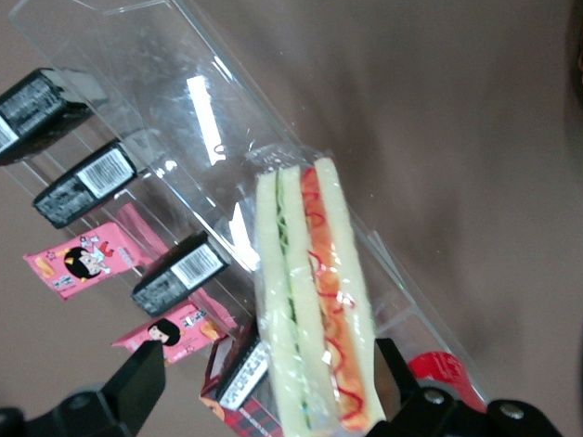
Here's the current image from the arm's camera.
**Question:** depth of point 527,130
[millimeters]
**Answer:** Maybe 352 mm.

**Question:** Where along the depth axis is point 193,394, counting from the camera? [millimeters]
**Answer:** About 472 mm from the camera.

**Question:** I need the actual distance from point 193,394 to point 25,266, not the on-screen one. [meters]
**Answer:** Straight line: 0.258 m.

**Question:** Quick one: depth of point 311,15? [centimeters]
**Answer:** 32.0 cm, roughly.

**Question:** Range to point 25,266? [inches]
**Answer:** It's about 16.1 in away.

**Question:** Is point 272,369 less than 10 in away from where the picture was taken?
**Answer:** Yep.

